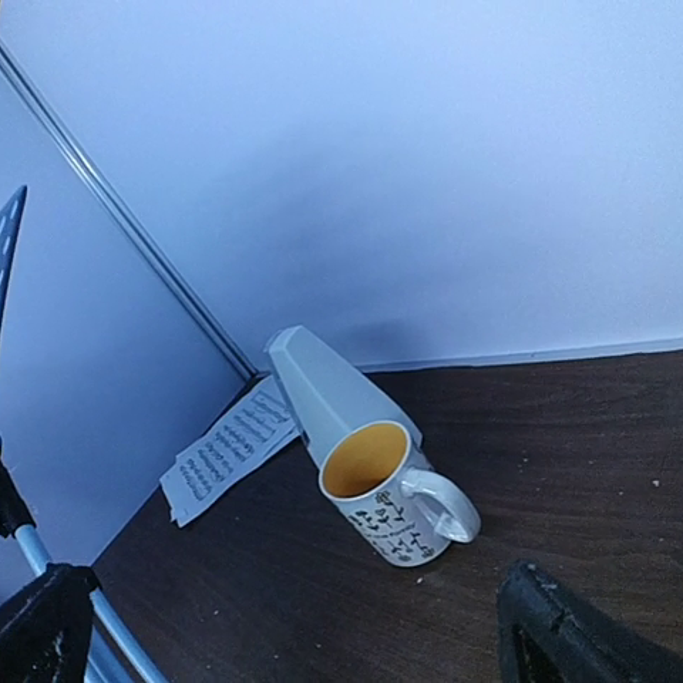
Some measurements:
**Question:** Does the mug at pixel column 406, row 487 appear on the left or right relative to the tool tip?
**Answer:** right

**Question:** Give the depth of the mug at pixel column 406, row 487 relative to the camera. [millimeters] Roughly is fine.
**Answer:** 355

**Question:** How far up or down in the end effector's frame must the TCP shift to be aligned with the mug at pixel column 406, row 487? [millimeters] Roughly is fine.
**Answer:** down by 161

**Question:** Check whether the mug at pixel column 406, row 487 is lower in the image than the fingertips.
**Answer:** no

